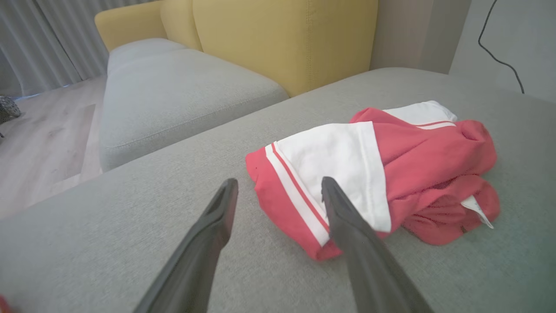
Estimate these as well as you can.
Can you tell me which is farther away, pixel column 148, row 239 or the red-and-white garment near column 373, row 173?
pixel column 148, row 239
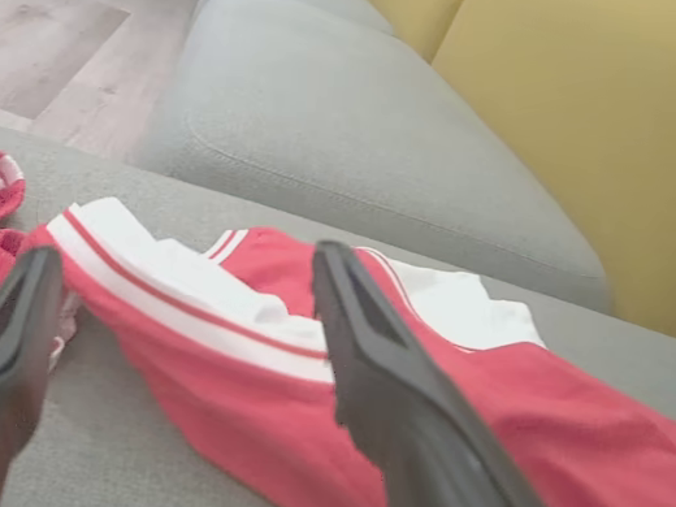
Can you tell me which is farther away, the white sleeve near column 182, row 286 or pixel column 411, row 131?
pixel column 411, row 131
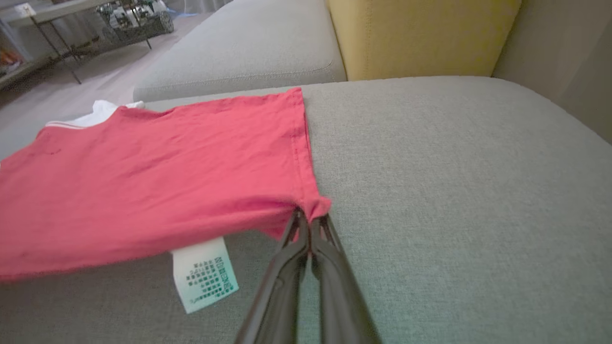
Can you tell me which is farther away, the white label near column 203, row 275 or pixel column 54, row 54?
pixel column 54, row 54
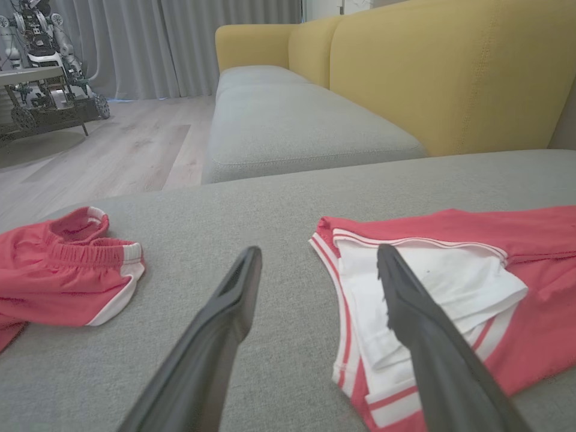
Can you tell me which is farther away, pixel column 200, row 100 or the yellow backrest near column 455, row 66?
pixel column 200, row 100
